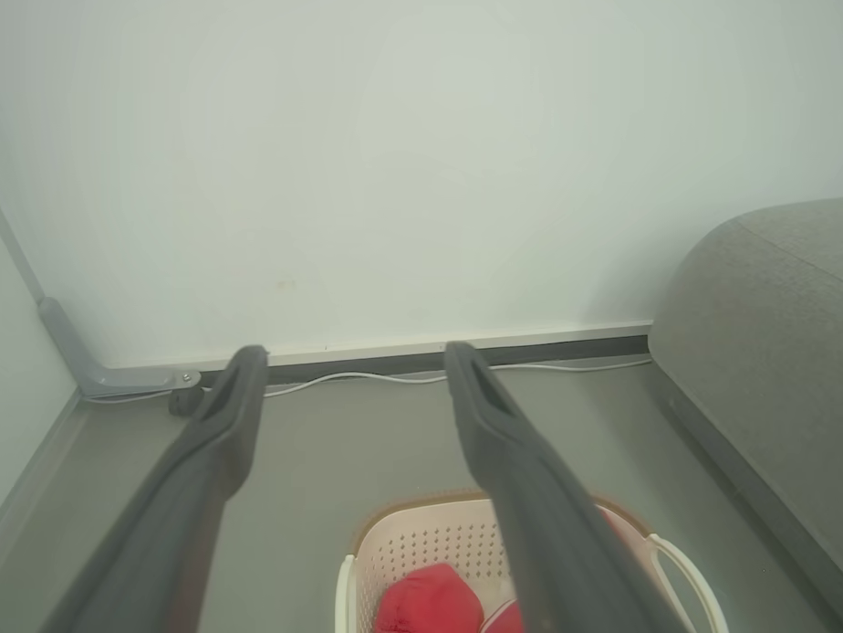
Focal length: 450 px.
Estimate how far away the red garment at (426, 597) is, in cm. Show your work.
Real size ≈ 10.2 cm
Edge pixels: (382, 597), (476, 597)
Size in pixels = 476 - 382 = 94 px
Distance = focal length × real size / size in pixels = 450 × 10.2 / 94 = 48.8 cm
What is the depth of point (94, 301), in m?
0.756
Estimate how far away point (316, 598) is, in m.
0.538
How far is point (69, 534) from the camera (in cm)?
62.8
